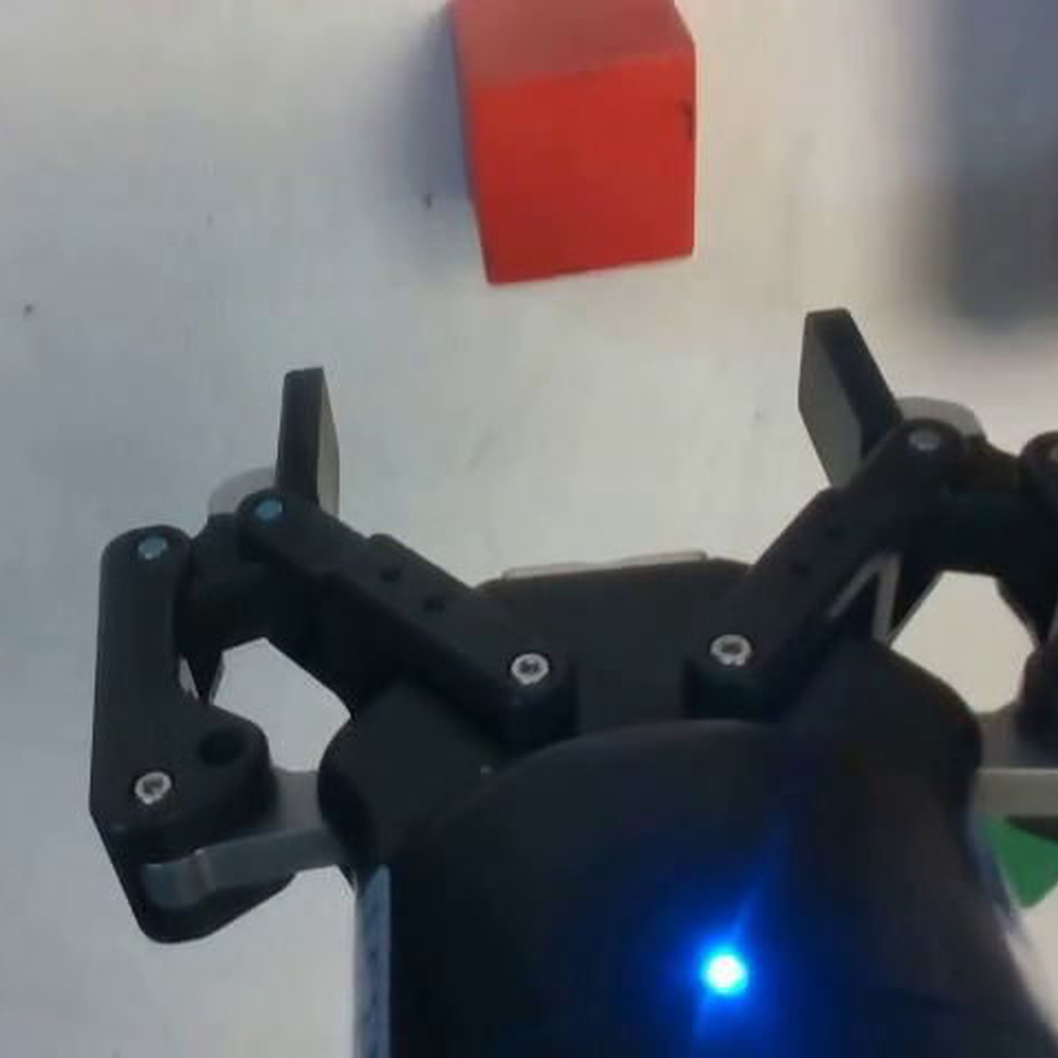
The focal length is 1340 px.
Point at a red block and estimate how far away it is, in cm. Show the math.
Pixel: (578, 87)
Edge pixels: (465, 143), (696, 119)
Apparent size = √((696 - 465)² + (143 - 119)²) = 232 px
True size ≈ 4.8 cm
Depth = focal length × true size / apparent size = 1340 × 4.8 / 232 = 27.7 cm
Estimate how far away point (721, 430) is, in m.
0.41
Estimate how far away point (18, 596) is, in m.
0.44
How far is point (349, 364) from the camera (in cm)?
38.4
